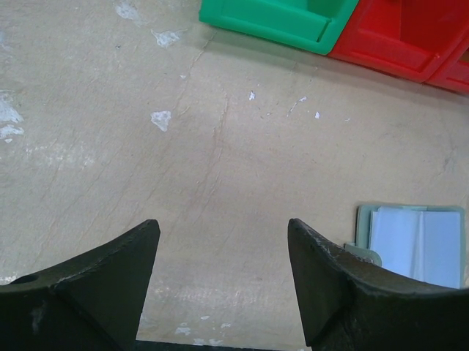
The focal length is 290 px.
Current distance from fingertips to the green plastic bin at (308, 25)? Tell me briefly.
approx 188 mm
